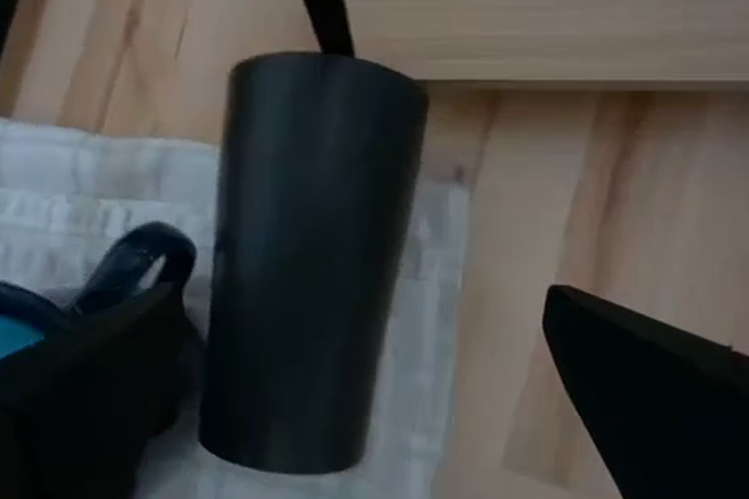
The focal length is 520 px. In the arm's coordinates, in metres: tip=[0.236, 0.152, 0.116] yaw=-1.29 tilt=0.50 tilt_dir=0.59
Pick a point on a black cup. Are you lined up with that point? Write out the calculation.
Black cup: at (311, 265)
Spot straight below the gripper: (393, 302)
Error right in the image ~ -0.026 m
Error up in the image ~ 0.013 m
Image right, in the arm's axes = (cos(yaw), sin(yaw)) = (cos(-1.29), sin(-1.29)) = (0.277, -0.961)
Image up, in the arm's axes = (-sin(yaw), cos(yaw)) = (0.961, 0.277)
Move = error right * image right + error up * image up = -0.026 * (0.277, -0.961) + 0.013 * (0.961, 0.277) = (0.005, 0.029) m
New position = tip + move = (0.236, 0.152) + (0.005, 0.029) = (0.241, 0.181) m
Distance to move = sqrt(0.005**2 + 0.029**2) = 0.029 m
Lined up (within 0.02 m)? 0.029 >= 0.02, so no
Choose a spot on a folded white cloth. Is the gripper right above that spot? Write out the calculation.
Folded white cloth: at (54, 193)
Spot straight below the gripper: (393, 302)
Error right in the image ~ -0.163 m
Error up in the image ~ 0.050 m
Image right, in the arm's axes = (cos(yaw), sin(yaw)) = (cos(-1.29), sin(-1.29)) = (0.277, -0.961)
Image up, in the arm's axes = (-sin(yaw), cos(yaw)) = (0.961, 0.277)
Move = error right * image right + error up * image up = -0.163 * (0.277, -0.961) + 0.050 * (0.961, 0.277) = (0.003, 0.170) m
New position = tip + move = (0.236, 0.152) + (0.003, 0.170) = (0.239, 0.322) m
Distance to move = sqrt(0.003**2 + 0.170**2) = 0.170 m
Lined up (within 0.02 m)? 0.170 >= 0.02, so no
